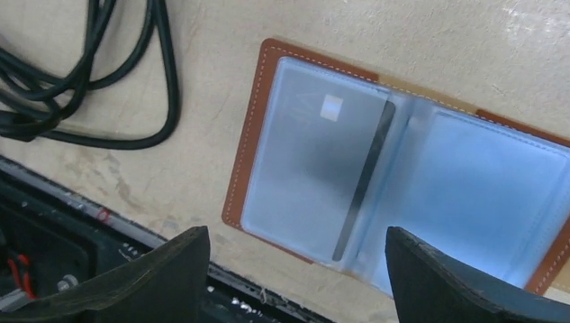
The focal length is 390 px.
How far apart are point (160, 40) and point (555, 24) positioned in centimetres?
17.3

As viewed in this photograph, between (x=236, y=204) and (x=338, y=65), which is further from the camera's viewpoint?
(x=236, y=204)

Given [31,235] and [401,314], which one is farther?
[31,235]

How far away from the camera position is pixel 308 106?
18.3 centimetres

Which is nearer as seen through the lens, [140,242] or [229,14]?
[229,14]

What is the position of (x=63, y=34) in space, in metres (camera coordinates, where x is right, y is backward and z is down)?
(-0.132, -0.238, -0.075)

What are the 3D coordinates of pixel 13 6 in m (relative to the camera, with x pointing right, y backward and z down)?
(-0.167, -0.247, -0.095)

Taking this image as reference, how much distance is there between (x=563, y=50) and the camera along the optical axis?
144mm

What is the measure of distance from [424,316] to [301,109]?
112 millimetres

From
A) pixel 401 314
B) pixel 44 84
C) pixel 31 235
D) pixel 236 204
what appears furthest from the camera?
pixel 31 235

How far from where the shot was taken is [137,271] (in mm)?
96

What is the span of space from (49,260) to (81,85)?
142mm

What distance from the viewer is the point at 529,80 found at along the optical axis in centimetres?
15.2

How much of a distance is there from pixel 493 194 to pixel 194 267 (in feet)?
0.402

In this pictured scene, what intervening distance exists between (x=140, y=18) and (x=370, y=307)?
0.655ft

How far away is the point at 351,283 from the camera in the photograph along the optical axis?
0.211 meters

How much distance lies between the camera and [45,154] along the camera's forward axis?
0.277m

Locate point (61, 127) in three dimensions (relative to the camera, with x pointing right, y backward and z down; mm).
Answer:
(-147, -262, -22)

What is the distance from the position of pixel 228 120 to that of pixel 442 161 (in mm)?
110

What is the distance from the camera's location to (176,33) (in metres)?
0.208

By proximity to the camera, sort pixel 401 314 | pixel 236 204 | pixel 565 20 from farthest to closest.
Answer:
pixel 236 204 → pixel 565 20 → pixel 401 314

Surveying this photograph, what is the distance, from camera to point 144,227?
0.260 metres

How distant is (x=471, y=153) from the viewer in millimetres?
158
